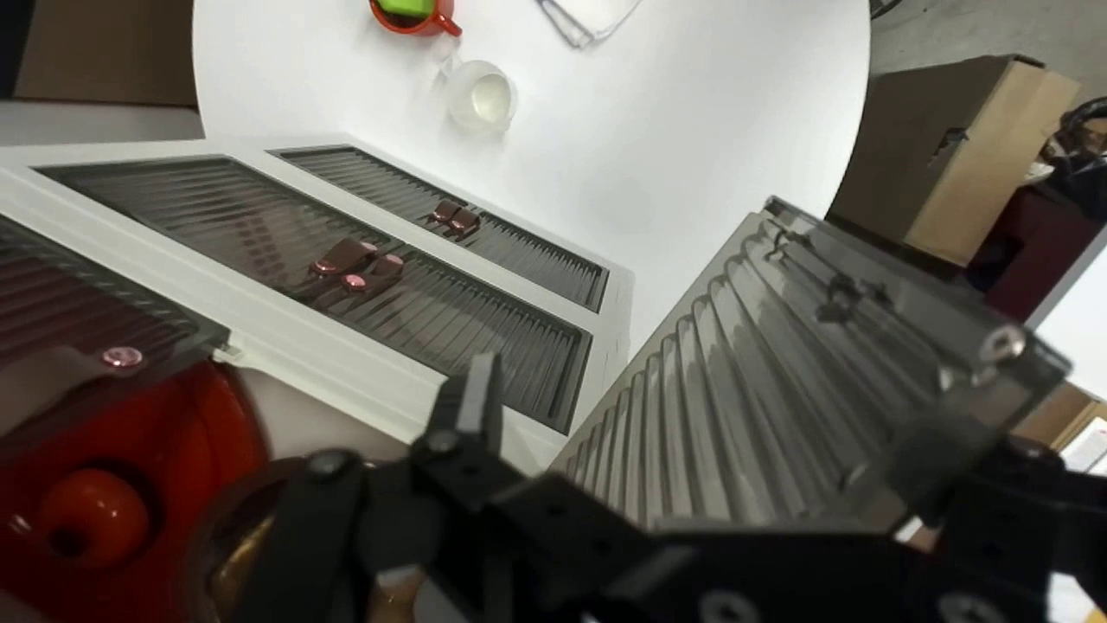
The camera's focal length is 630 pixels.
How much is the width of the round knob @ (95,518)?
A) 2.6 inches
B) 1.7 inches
A)

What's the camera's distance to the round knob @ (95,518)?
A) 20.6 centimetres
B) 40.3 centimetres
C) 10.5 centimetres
B)

